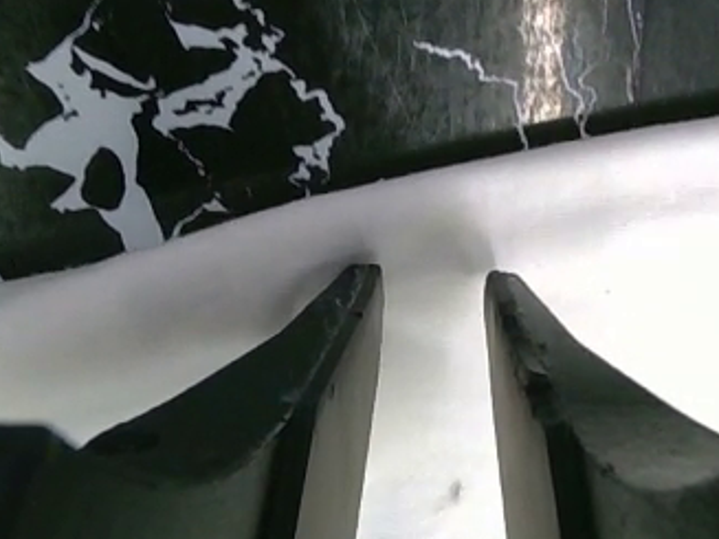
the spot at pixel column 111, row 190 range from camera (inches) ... 5.3
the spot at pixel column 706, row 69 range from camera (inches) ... 6.2
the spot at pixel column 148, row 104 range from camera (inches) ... 5.2
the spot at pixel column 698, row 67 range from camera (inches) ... 6.2
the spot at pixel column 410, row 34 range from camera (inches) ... 5.4
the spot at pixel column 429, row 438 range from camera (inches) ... 6.7
